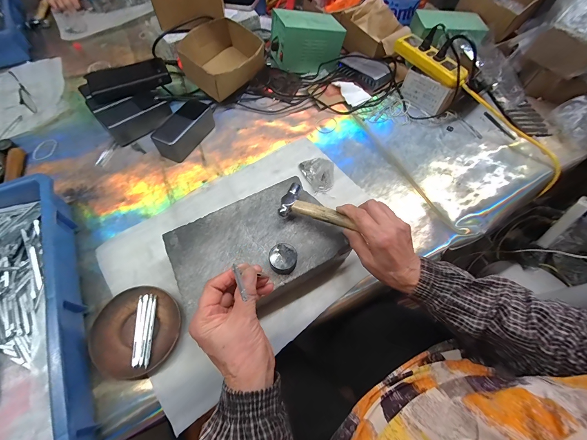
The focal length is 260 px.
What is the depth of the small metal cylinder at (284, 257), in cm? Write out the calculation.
Endpoints: (283, 243), (283, 275)
Actual size: about 4.4 cm
Apparent size = 275 - 243 = 32 px
Depth = focal length * actual size / apparent size = 260 * 4.4 / 32 = 35.8 cm
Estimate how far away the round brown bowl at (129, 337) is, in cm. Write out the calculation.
Endpoints: (134, 287), (134, 380)
Actual size: about 12.7 cm
Apparent size = 380 - 287 = 93 px
Depth = focal length * actual size / apparent size = 260 * 12.7 / 93 = 35.5 cm
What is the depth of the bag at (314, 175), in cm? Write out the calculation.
Endpoints: (316, 157), (316, 193)
Actual size: about 6.8 cm
Apparent size = 193 - 157 = 36 px
Depth = focal length * actual size / apparent size = 260 * 6.8 / 36 = 49.1 cm
